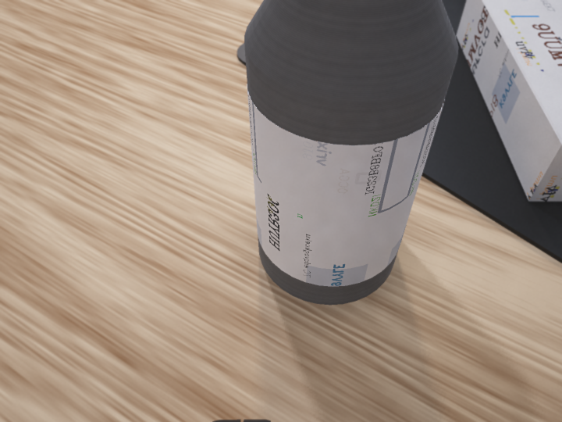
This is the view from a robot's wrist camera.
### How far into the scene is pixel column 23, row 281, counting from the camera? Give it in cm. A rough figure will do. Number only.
21

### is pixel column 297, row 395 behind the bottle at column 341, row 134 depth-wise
Yes.

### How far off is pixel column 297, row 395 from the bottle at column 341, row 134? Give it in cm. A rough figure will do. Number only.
10

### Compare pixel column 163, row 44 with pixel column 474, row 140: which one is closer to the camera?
pixel column 474, row 140

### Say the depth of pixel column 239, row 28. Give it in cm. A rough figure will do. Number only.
35

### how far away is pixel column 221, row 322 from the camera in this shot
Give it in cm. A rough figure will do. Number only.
20

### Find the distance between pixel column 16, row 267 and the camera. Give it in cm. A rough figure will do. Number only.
22

